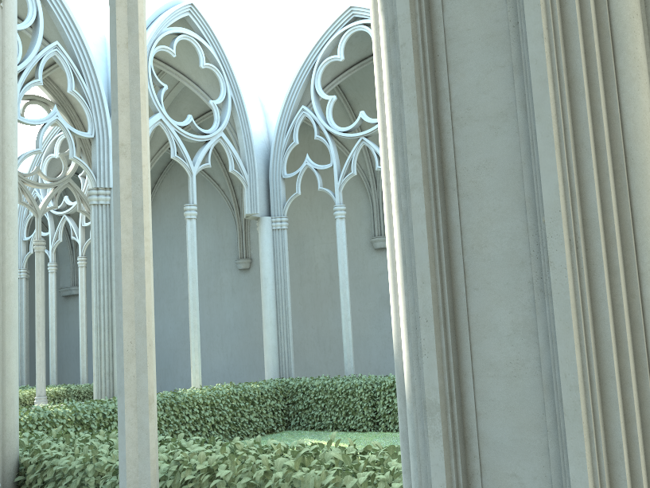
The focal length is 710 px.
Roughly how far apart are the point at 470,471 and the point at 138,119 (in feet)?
7.75

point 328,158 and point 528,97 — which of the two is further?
point 328,158

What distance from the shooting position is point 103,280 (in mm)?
10684

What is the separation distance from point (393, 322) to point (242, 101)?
11.7 m

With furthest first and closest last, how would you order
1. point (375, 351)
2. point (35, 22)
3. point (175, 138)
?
1. point (375, 351)
2. point (175, 138)
3. point (35, 22)

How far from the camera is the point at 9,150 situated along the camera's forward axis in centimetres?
470

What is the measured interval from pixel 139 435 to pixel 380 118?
1859 millimetres

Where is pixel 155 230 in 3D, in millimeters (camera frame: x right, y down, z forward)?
(-5387, -428, 22597)

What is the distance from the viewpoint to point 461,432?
81.6 inches

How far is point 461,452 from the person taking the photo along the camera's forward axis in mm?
2055

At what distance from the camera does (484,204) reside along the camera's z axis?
211 centimetres

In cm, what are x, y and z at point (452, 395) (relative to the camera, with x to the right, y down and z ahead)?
(38, 45, 208)

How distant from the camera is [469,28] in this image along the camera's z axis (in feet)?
7.19

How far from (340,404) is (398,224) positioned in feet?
31.2

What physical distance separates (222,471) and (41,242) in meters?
12.9

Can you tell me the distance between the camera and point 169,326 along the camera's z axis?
21853 millimetres

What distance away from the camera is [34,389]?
49.0 ft

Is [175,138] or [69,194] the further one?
[69,194]

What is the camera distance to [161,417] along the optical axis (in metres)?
9.98

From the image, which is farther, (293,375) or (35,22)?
(293,375)

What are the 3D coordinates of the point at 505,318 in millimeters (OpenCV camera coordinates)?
(527, 216, 2043)

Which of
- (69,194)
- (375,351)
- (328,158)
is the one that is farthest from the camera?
(69,194)

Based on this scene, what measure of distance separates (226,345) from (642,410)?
19.0 metres
